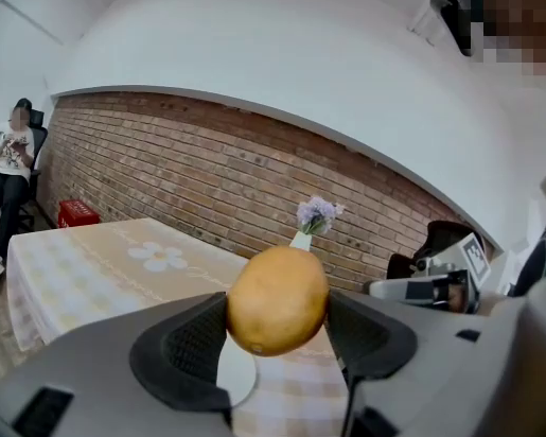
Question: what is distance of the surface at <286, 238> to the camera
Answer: 83.1 cm.

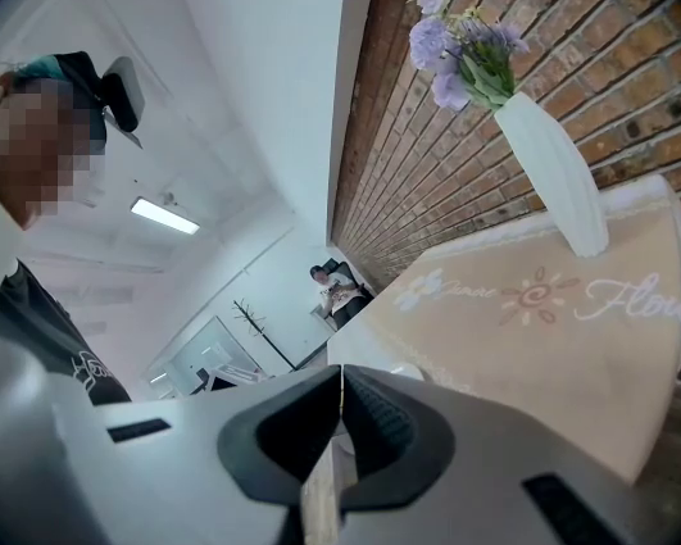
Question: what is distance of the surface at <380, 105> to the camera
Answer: 60.5 cm.

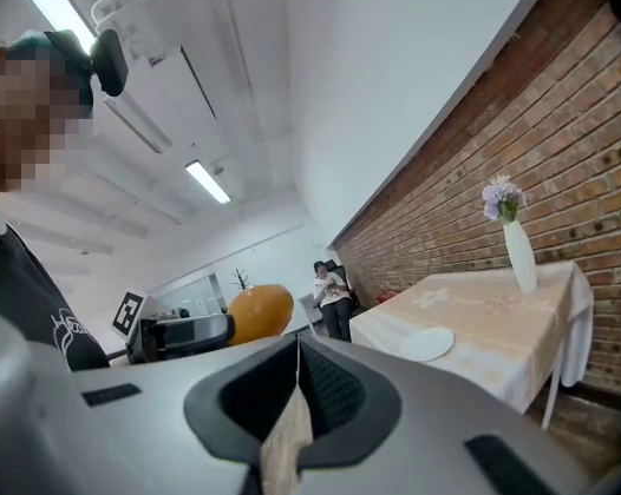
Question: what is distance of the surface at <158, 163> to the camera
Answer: 201.8 cm.

